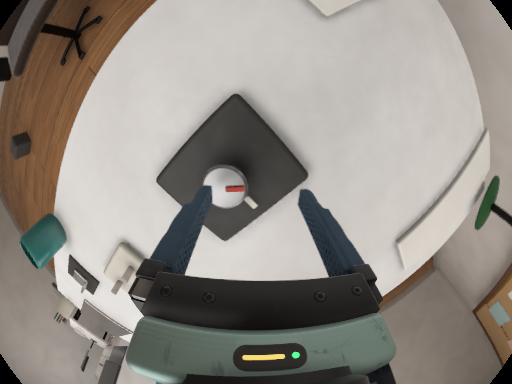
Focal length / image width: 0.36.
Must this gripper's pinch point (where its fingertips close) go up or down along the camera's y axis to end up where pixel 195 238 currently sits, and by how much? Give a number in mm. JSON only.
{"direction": "down", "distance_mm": 27}

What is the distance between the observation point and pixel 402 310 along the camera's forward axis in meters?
1.60

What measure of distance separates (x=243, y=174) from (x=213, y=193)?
3.9cm

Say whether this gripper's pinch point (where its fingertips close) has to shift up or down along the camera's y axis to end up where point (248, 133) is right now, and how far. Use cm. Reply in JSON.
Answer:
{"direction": "up", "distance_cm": 7.0}

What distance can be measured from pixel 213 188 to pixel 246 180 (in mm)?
37

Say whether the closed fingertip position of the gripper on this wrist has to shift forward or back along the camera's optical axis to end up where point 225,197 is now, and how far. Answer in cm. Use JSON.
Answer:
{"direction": "forward", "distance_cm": 3.1}

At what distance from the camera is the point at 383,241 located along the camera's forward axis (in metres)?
0.30

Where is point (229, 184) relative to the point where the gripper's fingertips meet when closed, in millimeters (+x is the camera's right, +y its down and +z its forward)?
(-28, -11, 24)

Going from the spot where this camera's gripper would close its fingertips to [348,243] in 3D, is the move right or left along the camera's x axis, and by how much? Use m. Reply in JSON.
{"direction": "right", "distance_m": 0.054}

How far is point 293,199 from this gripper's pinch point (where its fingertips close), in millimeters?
100

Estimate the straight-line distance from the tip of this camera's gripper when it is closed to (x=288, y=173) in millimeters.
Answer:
71

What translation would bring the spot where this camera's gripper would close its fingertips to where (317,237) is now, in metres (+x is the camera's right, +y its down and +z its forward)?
(0.042, 0.028, -0.052)

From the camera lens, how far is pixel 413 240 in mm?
285

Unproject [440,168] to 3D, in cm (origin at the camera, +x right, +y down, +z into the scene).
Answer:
(37.7, -4.8, 23.4)

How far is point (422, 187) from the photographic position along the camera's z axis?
250mm

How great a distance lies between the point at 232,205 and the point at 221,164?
4.8cm

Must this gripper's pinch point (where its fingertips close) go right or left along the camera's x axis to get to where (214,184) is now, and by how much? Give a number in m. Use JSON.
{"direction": "left", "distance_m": 0.044}

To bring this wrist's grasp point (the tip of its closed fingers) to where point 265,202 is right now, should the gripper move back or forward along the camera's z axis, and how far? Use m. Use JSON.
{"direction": "forward", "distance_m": 0.069}

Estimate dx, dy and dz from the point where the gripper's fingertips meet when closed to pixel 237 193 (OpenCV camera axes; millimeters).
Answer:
(-20, -1, 29)

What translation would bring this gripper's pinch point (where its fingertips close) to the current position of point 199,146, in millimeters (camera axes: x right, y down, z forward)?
(-67, -57, 37)
